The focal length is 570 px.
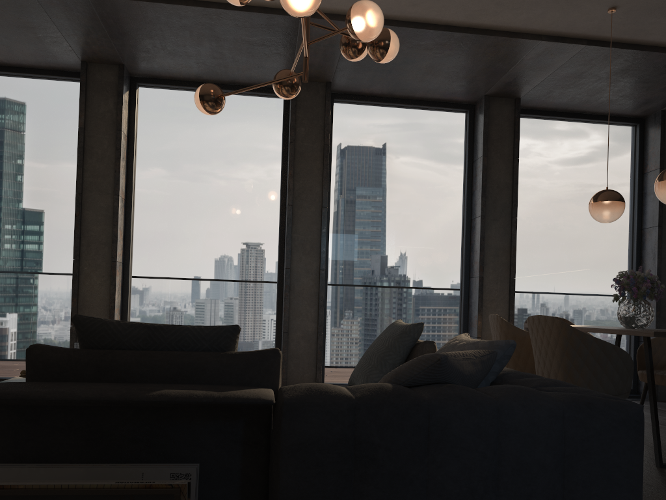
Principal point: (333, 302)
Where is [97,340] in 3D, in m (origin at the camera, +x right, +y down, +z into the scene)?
(-0.74, 0.12, 1.81)

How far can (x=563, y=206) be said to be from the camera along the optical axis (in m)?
6.11

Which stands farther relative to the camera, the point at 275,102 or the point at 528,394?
the point at 275,102

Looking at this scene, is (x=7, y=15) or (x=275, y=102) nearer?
(x=7, y=15)

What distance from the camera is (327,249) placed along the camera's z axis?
18.8 feet

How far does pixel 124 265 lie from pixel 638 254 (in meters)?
5.32

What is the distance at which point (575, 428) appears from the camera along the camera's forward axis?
1.69 meters

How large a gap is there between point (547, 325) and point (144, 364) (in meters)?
2.32

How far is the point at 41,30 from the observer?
15.2 feet

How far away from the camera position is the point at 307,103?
18.0 ft

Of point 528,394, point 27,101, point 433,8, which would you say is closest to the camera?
point 528,394

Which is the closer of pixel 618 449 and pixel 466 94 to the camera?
pixel 618 449

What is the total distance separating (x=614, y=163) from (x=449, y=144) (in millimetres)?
1850

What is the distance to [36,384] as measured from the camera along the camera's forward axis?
5.44 feet

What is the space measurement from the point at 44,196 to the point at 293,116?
2.47 m

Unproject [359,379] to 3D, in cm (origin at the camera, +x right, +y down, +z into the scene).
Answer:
(14, 41, 305)

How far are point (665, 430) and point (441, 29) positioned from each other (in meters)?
3.50

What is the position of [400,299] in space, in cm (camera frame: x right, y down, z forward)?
(70, -3, 588)

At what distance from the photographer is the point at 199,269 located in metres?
5.62

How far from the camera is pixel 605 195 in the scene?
403cm

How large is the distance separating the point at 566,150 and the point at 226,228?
12.1 ft

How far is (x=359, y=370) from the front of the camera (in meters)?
3.14

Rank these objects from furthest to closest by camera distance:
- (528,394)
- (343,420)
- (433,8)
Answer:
(433,8) > (528,394) > (343,420)
